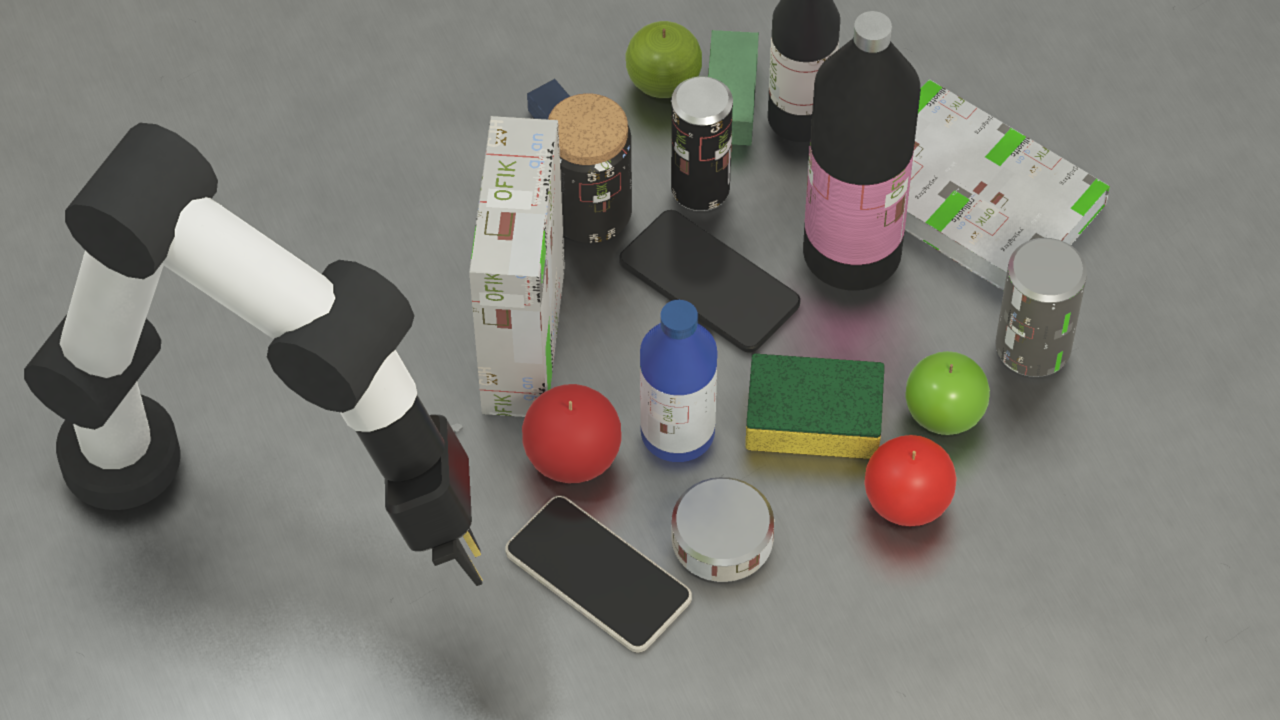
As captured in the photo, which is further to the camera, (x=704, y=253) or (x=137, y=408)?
(x=704, y=253)

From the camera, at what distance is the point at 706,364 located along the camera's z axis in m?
2.494

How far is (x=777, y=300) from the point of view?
8.773 feet

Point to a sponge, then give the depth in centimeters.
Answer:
[814, 406], 257.5 centimeters

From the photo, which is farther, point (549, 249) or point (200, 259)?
point (549, 249)

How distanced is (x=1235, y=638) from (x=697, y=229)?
1.958 ft

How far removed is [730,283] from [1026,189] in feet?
0.914

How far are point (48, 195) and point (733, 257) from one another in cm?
62.0

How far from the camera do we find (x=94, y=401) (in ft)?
7.939

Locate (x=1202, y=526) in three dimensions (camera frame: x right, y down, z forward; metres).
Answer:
(0.471, 0.139, 2.556)

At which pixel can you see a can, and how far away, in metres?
(1040,306), 2.545 metres

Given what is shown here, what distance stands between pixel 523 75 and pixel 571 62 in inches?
1.84

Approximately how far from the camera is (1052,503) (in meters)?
2.569

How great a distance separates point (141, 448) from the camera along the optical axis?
2.549 meters

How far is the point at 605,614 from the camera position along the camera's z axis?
2.503 meters

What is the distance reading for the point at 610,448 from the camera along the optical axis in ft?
8.335

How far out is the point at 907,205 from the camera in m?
2.646

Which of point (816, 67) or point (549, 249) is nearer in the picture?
point (549, 249)

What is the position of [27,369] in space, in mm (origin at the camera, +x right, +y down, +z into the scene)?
(-489, 8, 2437)
